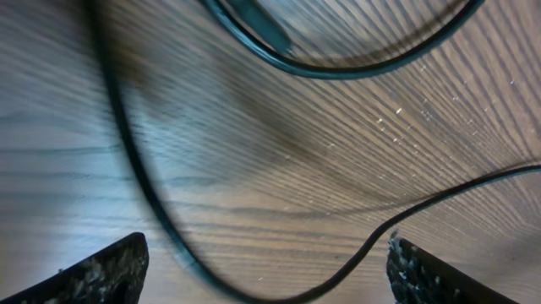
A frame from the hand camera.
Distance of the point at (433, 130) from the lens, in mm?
156mm
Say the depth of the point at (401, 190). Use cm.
18.6cm
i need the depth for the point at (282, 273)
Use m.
0.219m
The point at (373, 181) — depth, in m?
0.173m
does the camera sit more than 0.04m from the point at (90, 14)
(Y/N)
Y
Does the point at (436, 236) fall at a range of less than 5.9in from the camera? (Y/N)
N
